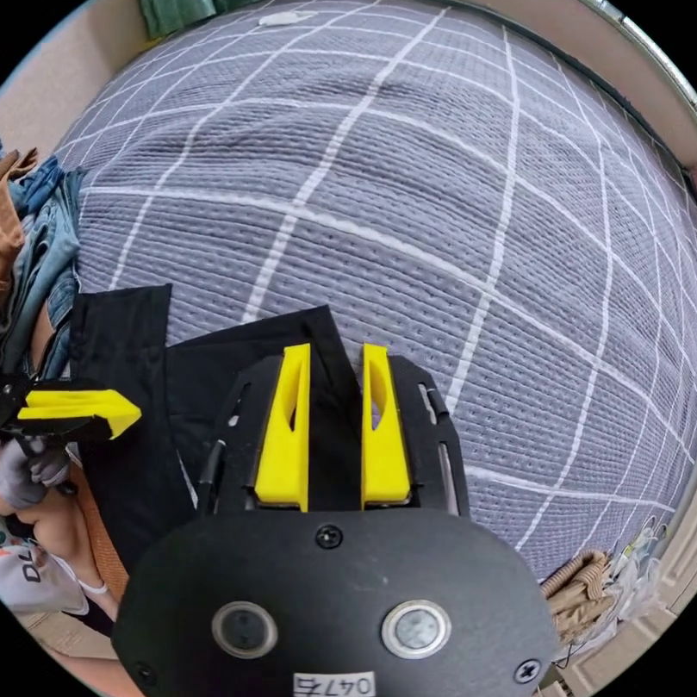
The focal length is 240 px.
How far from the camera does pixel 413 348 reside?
181 mm

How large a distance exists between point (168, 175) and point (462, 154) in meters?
0.313

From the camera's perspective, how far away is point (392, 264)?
0.590ft

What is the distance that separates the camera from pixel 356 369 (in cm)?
18.1

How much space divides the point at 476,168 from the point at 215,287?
27.1 centimetres

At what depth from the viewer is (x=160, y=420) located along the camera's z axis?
0.174 meters

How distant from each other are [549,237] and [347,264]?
22.0 cm

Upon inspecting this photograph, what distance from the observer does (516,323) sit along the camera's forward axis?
18.7 cm

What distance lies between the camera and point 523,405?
18.5 cm

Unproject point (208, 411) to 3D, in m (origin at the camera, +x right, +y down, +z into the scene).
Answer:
(-0.115, 0.051, 0.174)

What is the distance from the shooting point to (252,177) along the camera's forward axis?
0.578 ft

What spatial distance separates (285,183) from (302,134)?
66 mm

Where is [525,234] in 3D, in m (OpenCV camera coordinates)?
(0.176, -0.113, 0.187)

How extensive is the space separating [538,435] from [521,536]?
5.04 inches

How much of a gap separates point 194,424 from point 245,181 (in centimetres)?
21.9

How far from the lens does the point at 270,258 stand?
0.177 metres

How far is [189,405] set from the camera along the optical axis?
0.174 m

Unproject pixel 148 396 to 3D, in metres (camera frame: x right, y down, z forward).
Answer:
(-0.181, 0.043, 0.170)
